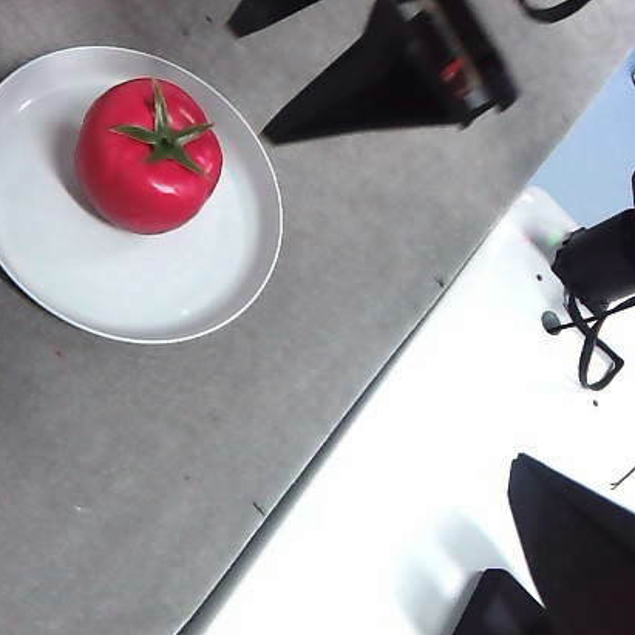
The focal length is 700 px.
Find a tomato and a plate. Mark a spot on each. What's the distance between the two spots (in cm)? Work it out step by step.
Tomato: at (150, 159), depth ≈ 36.8 cm
Plate: at (167, 288), depth ≈ 41.4 cm
Difference across the image ≈ 6.6 cm
Depth difference = 41.4 - 36.8 = 4.6 cm
Total distance = √(difference across the image² + depth difference²) = √(6.6² + 4.6²) = 8.0 cm
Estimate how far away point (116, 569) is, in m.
0.358
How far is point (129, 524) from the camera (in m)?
0.367
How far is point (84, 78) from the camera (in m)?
0.427
